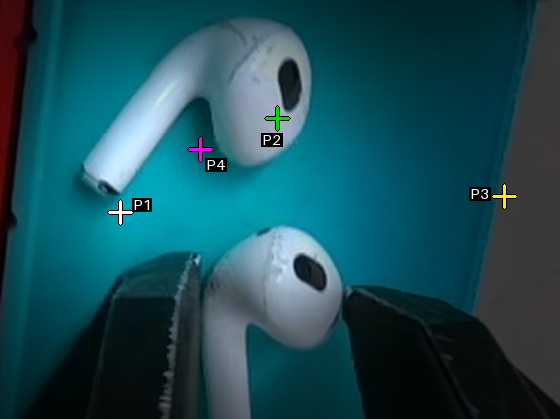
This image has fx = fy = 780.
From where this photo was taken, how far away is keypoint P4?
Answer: ~0.104 m
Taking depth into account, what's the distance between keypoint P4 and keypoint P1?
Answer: ~0.014 m
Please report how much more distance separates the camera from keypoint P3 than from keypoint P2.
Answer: ~0.028 m
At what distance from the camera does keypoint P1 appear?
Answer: ~0.101 m
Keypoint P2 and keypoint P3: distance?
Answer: ~0.046 m
